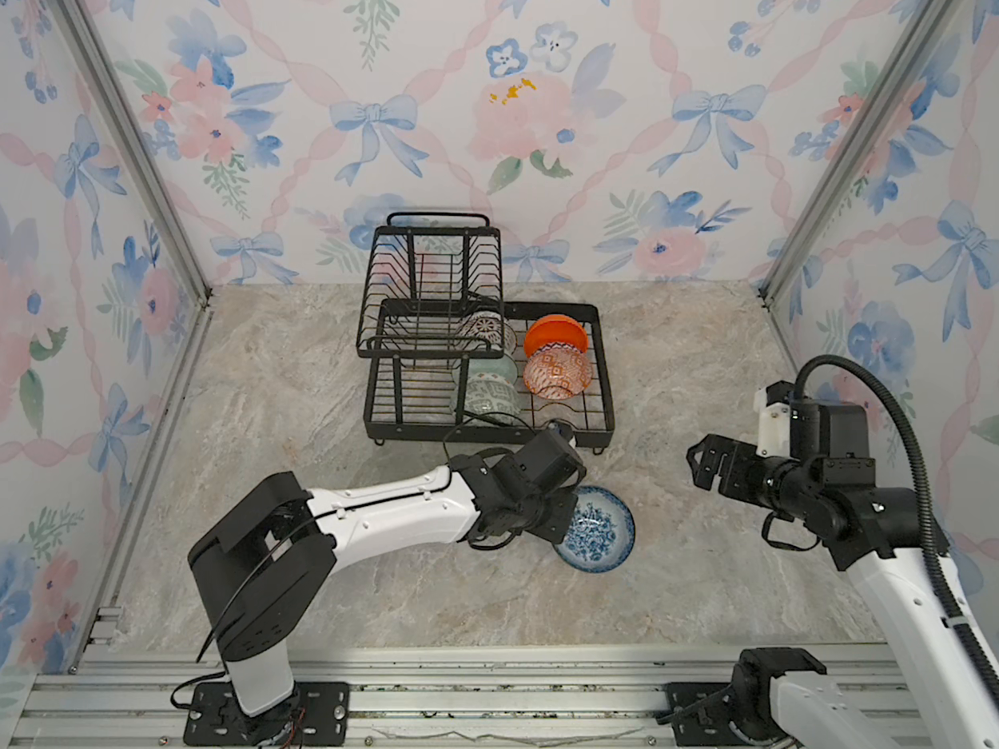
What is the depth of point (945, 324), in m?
0.833
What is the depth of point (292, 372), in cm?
110.2
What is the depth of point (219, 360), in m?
1.117
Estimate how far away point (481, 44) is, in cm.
90.2
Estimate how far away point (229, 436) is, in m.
1.015
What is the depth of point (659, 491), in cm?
95.3
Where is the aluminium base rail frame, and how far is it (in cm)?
(425, 723), 75.4 cm
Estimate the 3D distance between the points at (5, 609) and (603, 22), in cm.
111.0
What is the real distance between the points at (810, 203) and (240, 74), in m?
1.012
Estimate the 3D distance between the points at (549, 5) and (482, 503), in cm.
70.8
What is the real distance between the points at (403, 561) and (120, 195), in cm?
74.7
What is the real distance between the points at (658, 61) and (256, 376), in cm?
85.3
